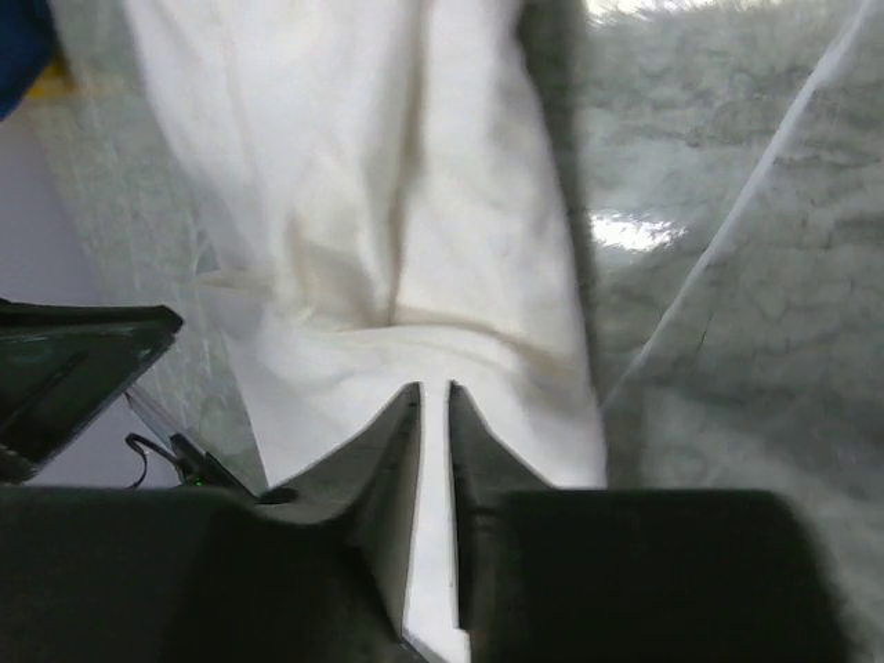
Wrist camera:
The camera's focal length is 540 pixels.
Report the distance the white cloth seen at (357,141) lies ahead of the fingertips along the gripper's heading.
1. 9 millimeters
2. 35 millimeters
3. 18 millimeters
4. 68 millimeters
4

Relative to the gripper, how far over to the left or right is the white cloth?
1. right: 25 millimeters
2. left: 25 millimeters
2

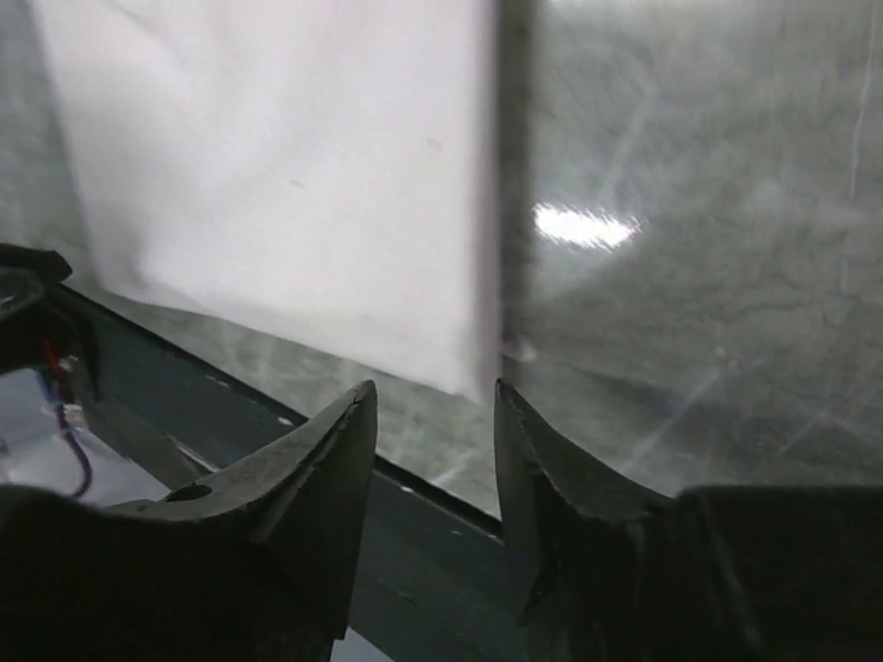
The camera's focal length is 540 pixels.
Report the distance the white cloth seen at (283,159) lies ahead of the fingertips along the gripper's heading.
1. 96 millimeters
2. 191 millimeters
1

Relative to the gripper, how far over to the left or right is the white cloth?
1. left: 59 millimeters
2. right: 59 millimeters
1

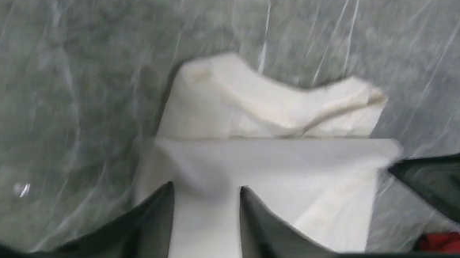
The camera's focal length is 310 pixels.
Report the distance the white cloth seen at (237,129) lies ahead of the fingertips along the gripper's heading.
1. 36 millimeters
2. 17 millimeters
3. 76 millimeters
3

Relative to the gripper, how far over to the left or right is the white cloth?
Right: 18 millimeters

